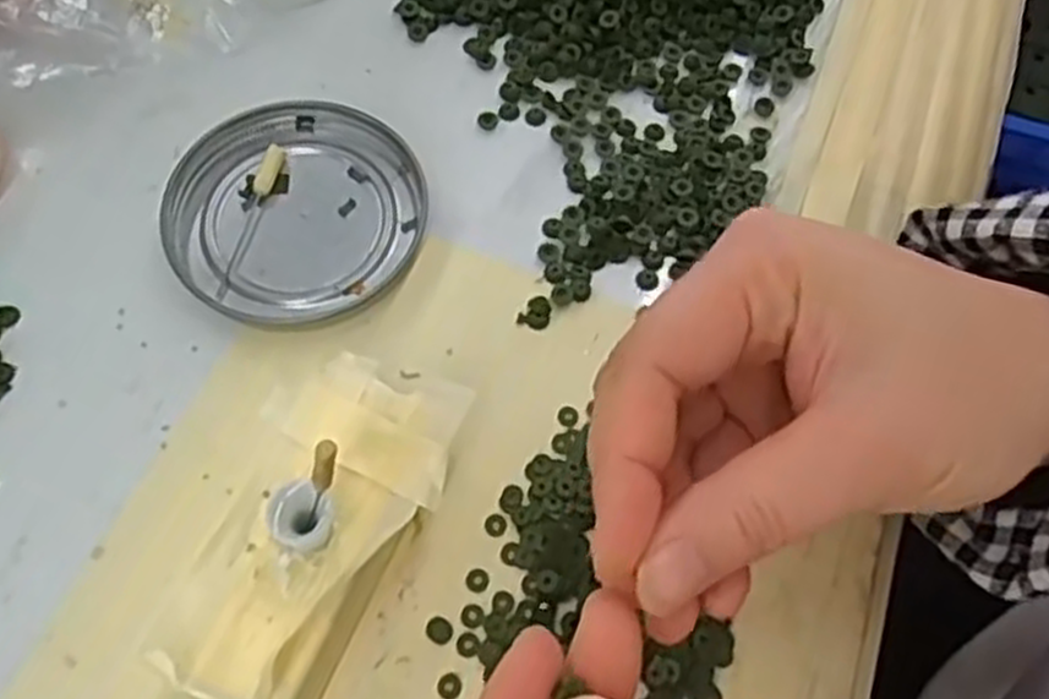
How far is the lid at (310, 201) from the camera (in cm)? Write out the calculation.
Endpoints: (159, 213), (428, 213)
Real span ≈ 8.5 cm
Span in the image = 428 − 159 = 269 px
Focal length ≈ 970 px
Depth = focal length × real span / span in the image = 970 × 8.5 / 269 = 30.7 cm
